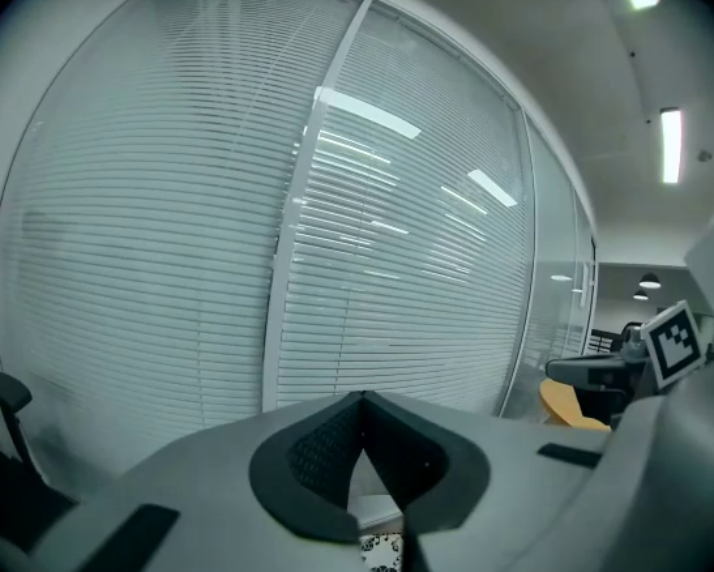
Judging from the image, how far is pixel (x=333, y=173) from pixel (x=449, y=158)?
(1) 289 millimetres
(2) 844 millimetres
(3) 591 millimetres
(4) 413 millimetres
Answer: 4
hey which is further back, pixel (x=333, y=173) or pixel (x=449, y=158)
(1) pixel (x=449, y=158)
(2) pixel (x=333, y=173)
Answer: 1
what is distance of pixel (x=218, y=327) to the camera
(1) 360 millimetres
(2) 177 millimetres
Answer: 1
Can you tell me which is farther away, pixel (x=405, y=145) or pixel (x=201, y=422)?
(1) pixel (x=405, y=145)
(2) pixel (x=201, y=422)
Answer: 1
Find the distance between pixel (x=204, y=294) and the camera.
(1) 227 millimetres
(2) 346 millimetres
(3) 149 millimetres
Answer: 2
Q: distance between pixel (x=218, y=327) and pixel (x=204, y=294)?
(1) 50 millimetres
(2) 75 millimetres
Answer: 2
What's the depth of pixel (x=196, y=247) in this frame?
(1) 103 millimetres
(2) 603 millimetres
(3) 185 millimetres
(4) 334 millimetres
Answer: 4
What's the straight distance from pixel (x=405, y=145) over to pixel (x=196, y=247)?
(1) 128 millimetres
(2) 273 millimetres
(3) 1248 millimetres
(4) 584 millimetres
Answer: 4
